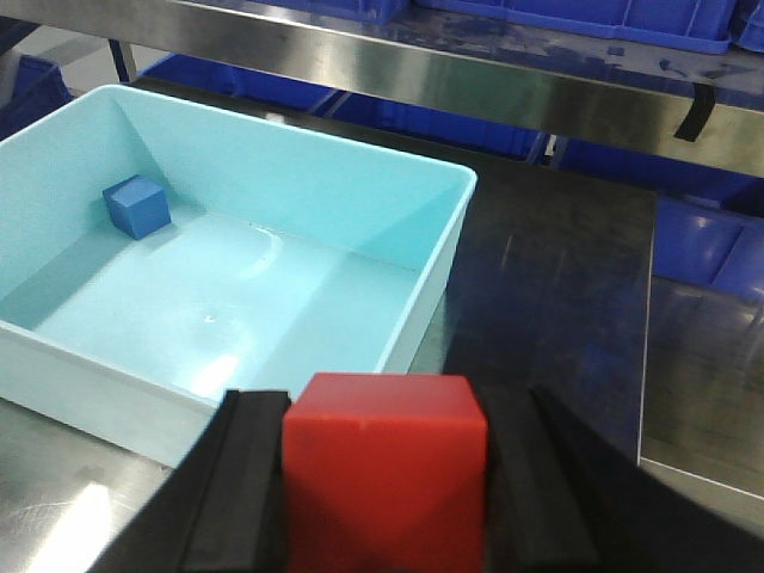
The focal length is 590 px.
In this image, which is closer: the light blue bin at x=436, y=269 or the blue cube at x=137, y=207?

light blue bin

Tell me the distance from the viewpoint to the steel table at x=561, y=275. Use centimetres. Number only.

48.5

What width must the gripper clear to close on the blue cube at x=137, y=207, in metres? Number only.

0.051

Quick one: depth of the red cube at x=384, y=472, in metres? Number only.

0.097

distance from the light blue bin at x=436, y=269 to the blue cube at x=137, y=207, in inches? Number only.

10.4

